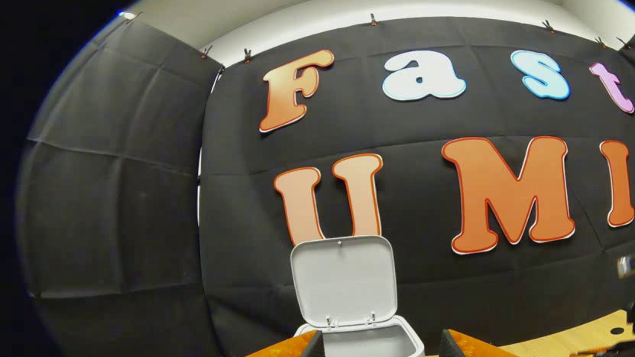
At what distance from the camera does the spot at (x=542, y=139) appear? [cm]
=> 45
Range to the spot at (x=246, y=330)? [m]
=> 0.67
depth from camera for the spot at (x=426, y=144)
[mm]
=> 606
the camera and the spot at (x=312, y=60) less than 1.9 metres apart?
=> yes
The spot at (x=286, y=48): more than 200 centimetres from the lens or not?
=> no
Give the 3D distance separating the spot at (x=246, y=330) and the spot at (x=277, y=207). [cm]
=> 50
